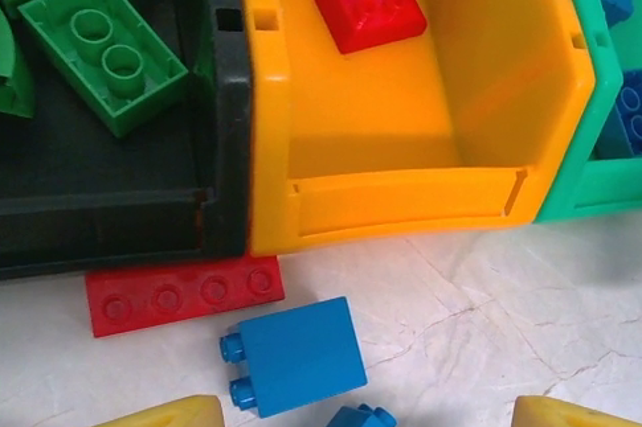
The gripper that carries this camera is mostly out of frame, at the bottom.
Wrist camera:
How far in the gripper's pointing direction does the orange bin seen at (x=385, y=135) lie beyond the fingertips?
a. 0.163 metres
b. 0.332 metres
a.
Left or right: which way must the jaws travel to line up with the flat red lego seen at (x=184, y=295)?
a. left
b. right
a.
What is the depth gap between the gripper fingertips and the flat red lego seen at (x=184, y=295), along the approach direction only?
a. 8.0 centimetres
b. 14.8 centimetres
a.
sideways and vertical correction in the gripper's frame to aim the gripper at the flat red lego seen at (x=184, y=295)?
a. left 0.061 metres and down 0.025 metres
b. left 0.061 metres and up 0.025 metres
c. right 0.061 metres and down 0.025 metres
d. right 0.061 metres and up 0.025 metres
a.
